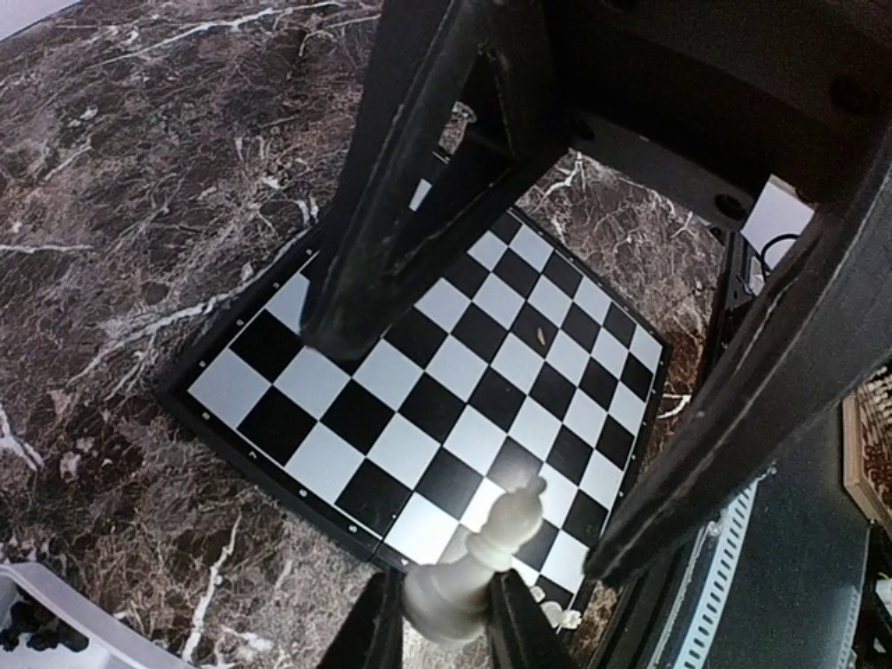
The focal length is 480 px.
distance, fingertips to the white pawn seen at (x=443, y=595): 1.4 cm.
